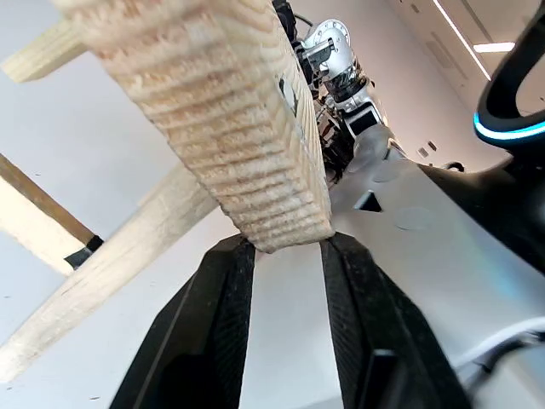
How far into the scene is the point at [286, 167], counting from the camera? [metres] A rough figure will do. approximately 0.07 metres
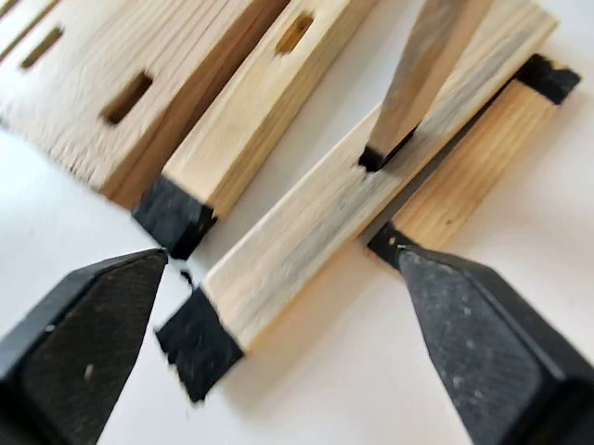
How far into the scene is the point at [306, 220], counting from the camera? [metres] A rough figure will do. approximately 0.11 metres
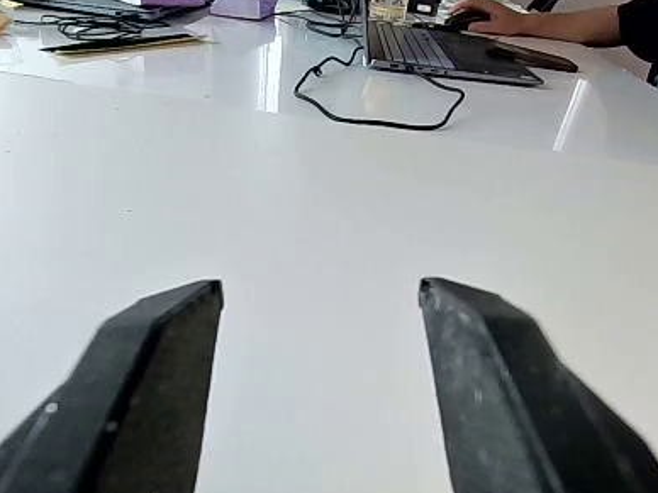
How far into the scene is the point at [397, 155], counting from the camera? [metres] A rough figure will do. approximately 0.40 metres
